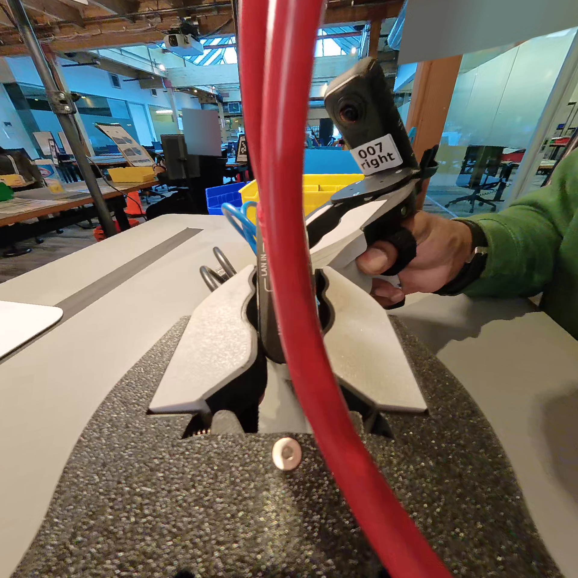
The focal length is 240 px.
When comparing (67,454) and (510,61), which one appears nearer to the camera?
(67,454)

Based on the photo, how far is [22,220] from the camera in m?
1.245

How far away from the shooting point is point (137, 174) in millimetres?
2143

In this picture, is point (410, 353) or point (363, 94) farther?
point (363, 94)

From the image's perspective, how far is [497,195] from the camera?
336.6cm

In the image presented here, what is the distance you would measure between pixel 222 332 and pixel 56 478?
18.0 cm

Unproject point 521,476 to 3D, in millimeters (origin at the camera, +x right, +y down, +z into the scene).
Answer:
(146, 117, 152)

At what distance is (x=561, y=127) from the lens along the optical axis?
109.52 inches

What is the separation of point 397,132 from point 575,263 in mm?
241

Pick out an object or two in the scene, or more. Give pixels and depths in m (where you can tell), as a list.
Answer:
- black switch (265, 313): 0.101 m
- grey table (94, 313): 0.307 m
- yellow bin (325, 191)
- red cord (290, 281)

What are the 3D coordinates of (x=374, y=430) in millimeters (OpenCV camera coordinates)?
(23, 38, 65)

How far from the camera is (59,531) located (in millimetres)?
43

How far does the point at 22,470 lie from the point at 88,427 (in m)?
0.184

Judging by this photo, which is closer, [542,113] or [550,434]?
[550,434]

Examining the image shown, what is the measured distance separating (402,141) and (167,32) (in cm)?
667.0

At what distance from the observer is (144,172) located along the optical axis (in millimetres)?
2181

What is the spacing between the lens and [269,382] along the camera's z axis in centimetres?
21.5

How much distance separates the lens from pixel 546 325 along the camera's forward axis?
0.269 metres
